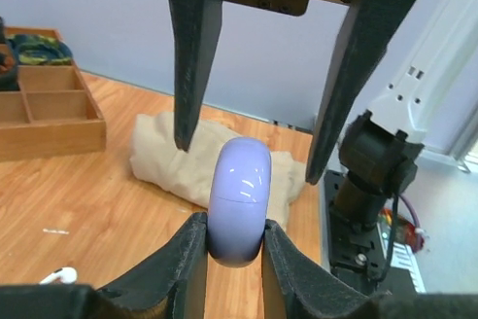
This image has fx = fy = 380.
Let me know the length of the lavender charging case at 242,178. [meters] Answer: About 0.046 m.
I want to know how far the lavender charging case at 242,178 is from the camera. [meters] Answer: Somewhere near 0.128 m.
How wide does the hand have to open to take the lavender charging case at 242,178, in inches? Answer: That'd be about 0.8 in.
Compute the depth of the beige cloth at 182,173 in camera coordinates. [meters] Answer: Maybe 0.472 m.
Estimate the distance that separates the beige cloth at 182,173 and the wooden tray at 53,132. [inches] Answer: Roughly 6.7 in.
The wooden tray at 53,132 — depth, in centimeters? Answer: Somewhere near 47.6 cm.
